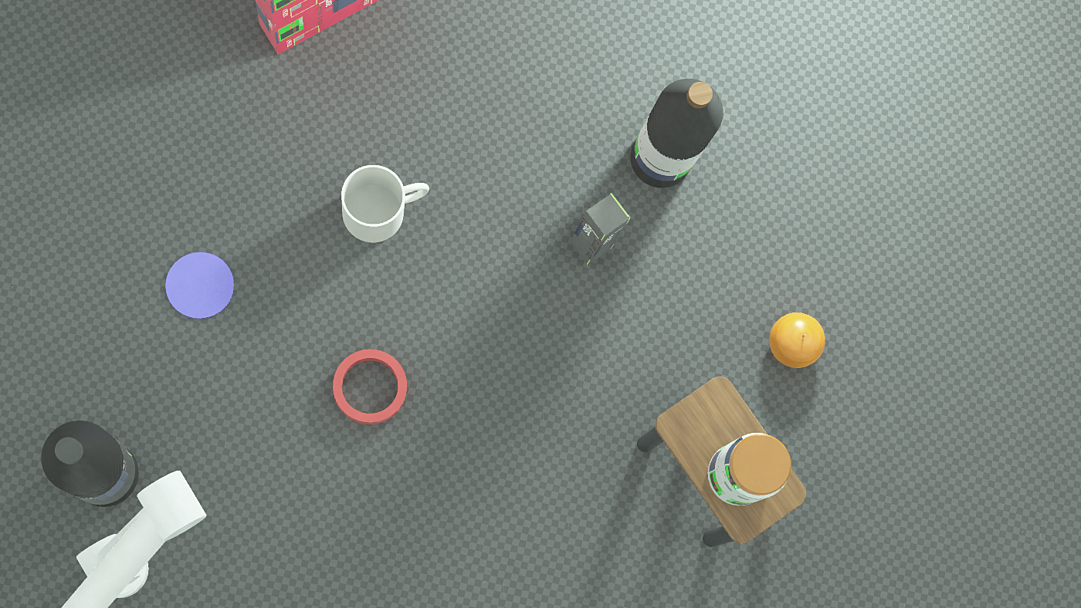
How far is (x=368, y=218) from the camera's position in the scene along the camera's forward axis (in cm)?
251.2

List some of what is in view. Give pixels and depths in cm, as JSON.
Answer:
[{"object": "coaster", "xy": [199, 285], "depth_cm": 247.2}, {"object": "bottle", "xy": [676, 133], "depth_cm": 232.6}]

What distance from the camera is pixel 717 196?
2.570 meters

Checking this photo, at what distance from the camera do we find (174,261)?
8.134 feet

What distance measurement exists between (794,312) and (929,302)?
212mm

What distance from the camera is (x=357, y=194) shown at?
2.516m

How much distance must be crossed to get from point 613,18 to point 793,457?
676 mm

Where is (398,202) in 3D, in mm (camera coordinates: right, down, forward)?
(-197, -141, 2520)

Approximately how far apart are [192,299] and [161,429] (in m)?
0.181

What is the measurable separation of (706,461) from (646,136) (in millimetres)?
445

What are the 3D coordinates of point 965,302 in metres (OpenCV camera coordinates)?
(0.604, -0.002, 2.576)

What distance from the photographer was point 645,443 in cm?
242.6

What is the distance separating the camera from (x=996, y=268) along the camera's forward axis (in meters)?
2.590

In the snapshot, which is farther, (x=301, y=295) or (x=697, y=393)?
(x=301, y=295)

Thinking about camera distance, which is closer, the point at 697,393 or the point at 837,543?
the point at 697,393

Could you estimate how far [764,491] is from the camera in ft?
7.120

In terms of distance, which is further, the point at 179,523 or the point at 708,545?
the point at 708,545

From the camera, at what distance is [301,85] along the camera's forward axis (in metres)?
2.541
